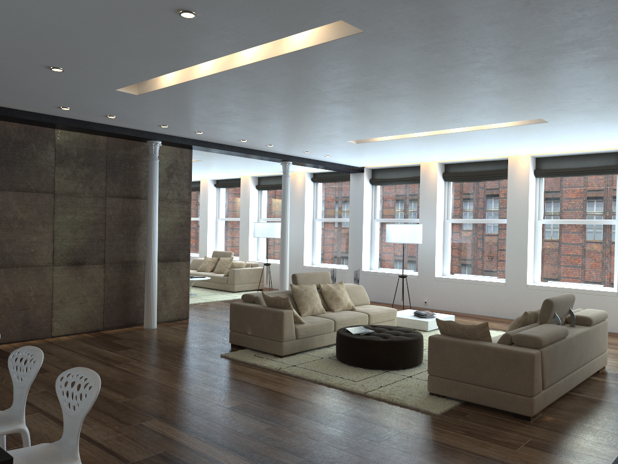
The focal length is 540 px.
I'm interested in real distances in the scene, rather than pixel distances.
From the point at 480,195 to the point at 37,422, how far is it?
28.8 feet

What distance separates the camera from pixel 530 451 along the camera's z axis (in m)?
3.92

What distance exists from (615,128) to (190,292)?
8.93 meters

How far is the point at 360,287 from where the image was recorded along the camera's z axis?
8.73 m

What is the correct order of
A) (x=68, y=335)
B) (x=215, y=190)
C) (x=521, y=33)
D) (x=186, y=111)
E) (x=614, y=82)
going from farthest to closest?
(x=215, y=190), (x=68, y=335), (x=186, y=111), (x=614, y=82), (x=521, y=33)

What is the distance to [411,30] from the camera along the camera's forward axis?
12.3ft

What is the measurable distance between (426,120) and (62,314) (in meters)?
5.64

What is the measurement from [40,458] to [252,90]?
3.91 meters

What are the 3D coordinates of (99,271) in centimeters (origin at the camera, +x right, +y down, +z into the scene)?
(-310, 59, 793)

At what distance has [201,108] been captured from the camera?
6366 millimetres

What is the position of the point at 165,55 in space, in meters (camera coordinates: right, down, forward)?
(-1.18, -1.45, 4.42)

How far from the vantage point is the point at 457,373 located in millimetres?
4959

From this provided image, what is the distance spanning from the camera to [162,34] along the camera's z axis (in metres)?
3.94

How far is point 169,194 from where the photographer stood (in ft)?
28.9

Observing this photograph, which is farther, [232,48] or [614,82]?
[614,82]

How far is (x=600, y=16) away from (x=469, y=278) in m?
7.80

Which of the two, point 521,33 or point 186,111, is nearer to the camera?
point 521,33

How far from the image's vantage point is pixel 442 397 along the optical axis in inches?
200

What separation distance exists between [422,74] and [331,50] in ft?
3.35

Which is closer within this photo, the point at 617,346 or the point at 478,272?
the point at 617,346

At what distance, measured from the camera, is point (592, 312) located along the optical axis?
6236 millimetres

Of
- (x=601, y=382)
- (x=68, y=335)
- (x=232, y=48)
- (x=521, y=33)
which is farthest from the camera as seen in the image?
(x=68, y=335)

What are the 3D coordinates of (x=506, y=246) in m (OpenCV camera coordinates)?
(3.67, 0.26, 9.93)
